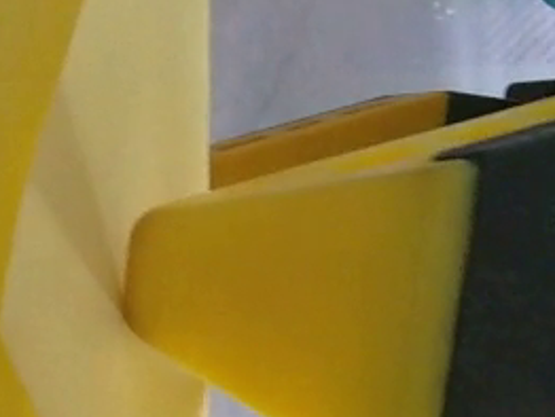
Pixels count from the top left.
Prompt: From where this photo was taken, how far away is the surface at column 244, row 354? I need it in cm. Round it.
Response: The surface at column 244, row 354 sits about 9 centimetres away.

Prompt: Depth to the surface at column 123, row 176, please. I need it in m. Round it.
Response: Roughly 0.12 metres.

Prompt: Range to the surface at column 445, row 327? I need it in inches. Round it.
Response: I'd estimate 3 inches.

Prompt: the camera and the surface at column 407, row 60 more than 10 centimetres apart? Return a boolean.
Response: true

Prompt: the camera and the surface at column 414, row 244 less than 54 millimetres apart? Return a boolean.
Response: false

